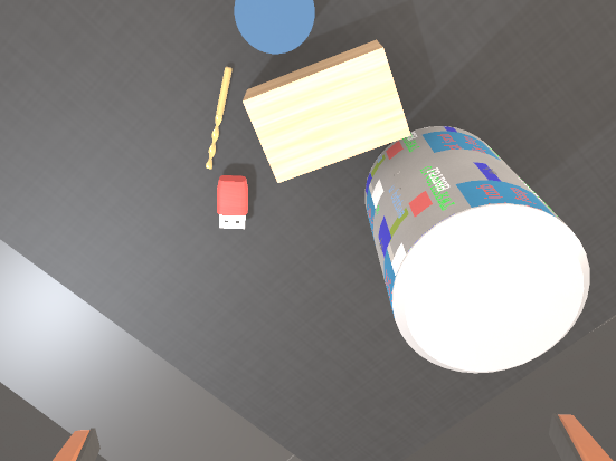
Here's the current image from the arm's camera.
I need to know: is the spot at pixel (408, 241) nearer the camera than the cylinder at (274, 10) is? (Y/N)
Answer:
Y
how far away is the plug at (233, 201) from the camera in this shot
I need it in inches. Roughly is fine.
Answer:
About 12 inches
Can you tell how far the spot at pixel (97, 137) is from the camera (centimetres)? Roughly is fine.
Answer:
About 30 centimetres
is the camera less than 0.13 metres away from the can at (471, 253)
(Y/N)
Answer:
N
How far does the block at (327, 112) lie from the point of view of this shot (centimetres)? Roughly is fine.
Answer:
About 27 centimetres
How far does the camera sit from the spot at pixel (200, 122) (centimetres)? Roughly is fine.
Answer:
About 29 centimetres
